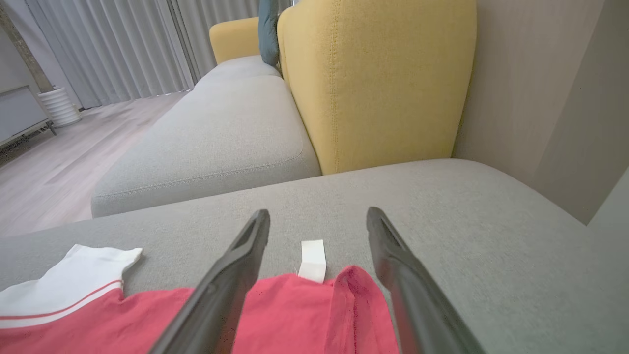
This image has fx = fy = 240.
Under 100 centimeters from the camera, the yellow cushion at (373, 83)? Reply YES or NO. -> YES
Depth reading at the spot at (290, 198) (centimetres)? -> 37.7
Camera distance of the spot at (400, 282) (centimetres)? -> 7.9
What's the z-distance of the spot at (542, 310) from the camera (centimetres)? -> 20.2
From this vantage point, how far off is the spot at (204, 244) (centimetres)? -> 30.3
Report the point-to-point distance between the yellow cushion at (373, 83) and the spot at (400, 282). In centimetres, please. -> 43.6
